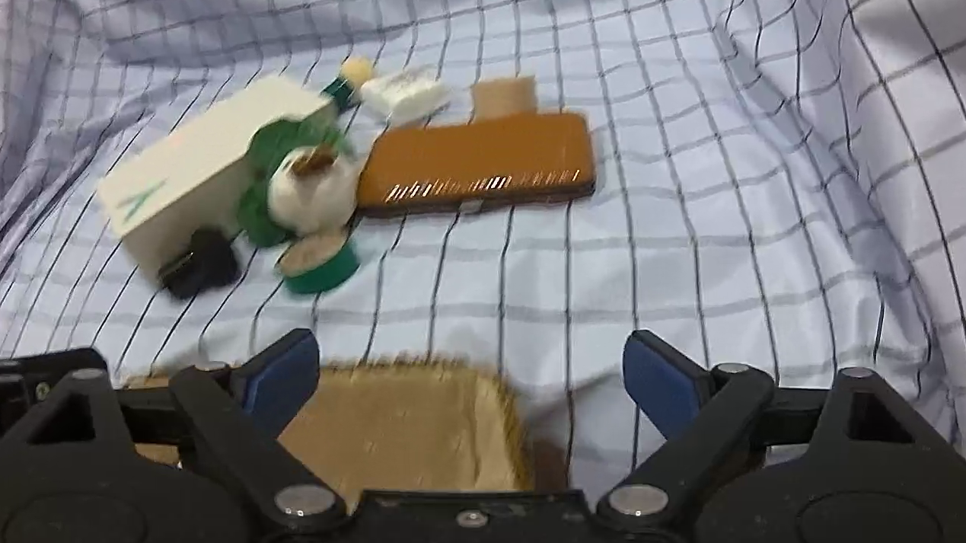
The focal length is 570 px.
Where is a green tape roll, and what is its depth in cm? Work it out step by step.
Location: (318, 262)
Edges: (284, 280), (352, 246)
Size in pixels = sqrt((352 - 284)^2 + (280 - 246)^2) = 76 px
Actual size ≈ 4.4 cm
Distance from the camera = focal length * actual size / size in pixels = 570 * 4.4 / 76 = 33.0 cm
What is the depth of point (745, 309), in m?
0.267
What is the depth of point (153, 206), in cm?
33.2
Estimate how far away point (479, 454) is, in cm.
25.8
